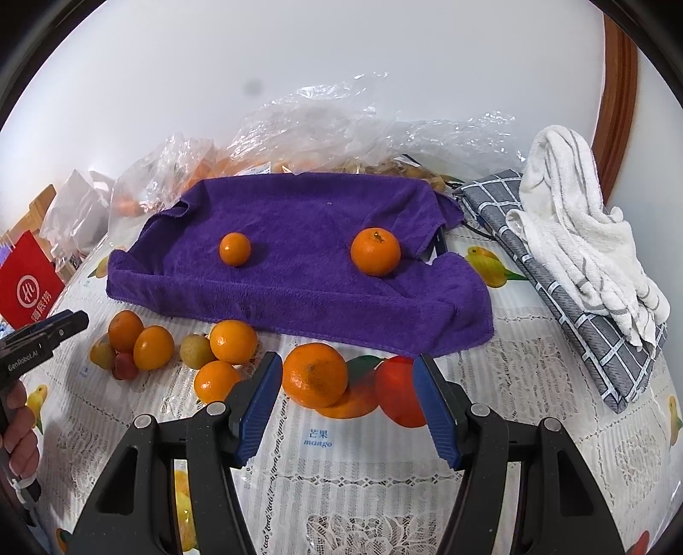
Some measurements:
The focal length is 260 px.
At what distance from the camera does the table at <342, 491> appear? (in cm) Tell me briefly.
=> Along the camera's viewing axis, the table at <342, 491> is 11.9cm out.
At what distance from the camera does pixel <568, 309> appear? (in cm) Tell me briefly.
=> Along the camera's viewing axis, pixel <568, 309> is 17.5cm out.
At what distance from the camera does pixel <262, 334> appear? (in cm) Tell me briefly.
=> Along the camera's viewing axis, pixel <262, 334> is 19.5cm out.
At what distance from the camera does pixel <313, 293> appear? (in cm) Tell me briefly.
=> Along the camera's viewing axis, pixel <313, 293> is 17.4cm out.
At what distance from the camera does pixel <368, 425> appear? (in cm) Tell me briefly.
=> Along the camera's viewing axis, pixel <368, 425> is 14.8cm out.
